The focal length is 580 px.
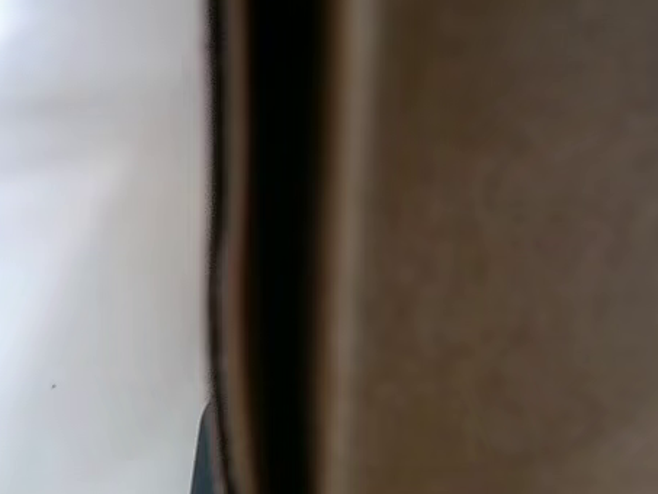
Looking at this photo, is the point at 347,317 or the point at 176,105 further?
the point at 176,105

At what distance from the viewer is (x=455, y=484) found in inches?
2.95

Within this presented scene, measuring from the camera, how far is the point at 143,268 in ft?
0.36

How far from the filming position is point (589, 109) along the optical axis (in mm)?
84

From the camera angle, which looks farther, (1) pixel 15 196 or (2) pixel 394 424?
(1) pixel 15 196

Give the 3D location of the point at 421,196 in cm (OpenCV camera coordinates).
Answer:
(1.4, -0.7, 8.7)

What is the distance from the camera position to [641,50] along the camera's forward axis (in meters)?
0.08

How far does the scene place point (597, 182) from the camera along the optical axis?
0.283ft

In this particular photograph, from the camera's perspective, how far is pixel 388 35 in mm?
87

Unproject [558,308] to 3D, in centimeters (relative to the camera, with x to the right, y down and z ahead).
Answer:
(3.2, 0.9, 8.3)

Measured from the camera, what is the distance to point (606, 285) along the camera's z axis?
0.281 ft

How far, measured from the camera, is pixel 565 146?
0.08 metres

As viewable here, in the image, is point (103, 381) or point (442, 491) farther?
point (103, 381)

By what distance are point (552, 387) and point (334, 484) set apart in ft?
0.11

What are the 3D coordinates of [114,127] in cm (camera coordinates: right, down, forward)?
(-4.7, -2.6, 12.0)

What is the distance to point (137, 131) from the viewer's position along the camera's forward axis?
0.394 feet

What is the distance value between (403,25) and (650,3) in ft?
0.11

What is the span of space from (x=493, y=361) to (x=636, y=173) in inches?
1.39

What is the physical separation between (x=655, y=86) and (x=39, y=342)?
4.35 inches

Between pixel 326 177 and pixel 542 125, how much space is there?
32mm
